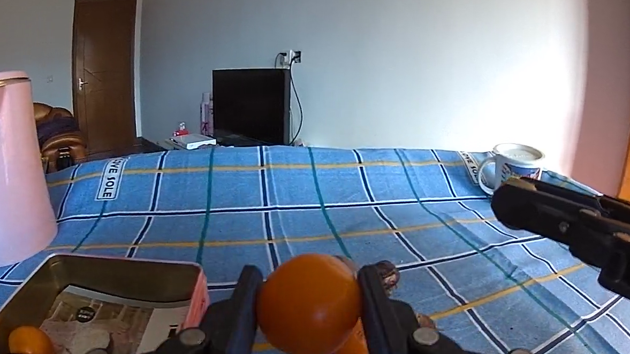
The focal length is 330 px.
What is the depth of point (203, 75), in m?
2.56
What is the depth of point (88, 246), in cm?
31.3
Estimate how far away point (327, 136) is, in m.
1.75
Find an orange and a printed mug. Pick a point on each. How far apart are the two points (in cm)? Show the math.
Orange: pixel (308, 305), depth ~ 9.7 cm
Printed mug: pixel (513, 160), depth ~ 44.7 cm
Offset in the image plane ~ 33.6 cm
Depth offset = 44.7 - 9.7 = 35.0 cm
Distance = sqrt(offset in the image plane**2 + depth offset**2) = sqrt(33.6**2 + 35.0**2) = 48.5 cm
